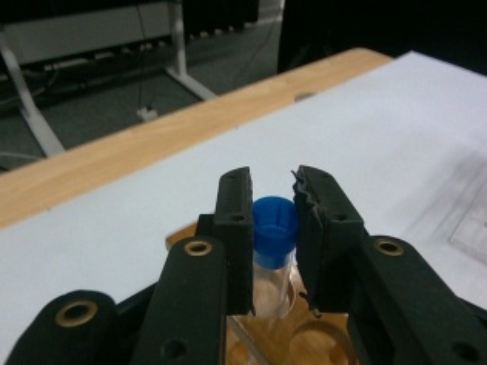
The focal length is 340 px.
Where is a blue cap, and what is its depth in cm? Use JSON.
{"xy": [275, 211], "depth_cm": 9.1}
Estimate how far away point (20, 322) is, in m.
0.20
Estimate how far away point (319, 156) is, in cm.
34.0
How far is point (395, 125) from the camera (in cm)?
39.2
